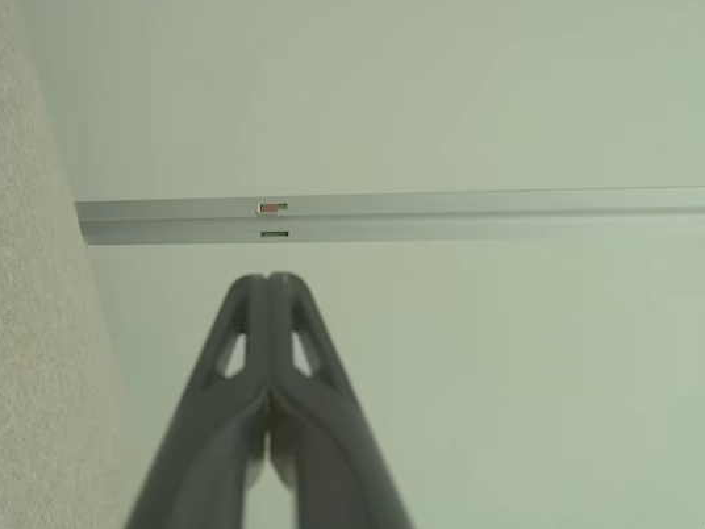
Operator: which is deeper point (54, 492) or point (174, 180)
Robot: Point (174, 180).
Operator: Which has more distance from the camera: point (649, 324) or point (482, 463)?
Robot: Point (482, 463).
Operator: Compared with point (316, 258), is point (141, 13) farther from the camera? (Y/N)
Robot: N.
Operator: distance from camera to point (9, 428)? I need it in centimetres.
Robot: 29.3 cm.
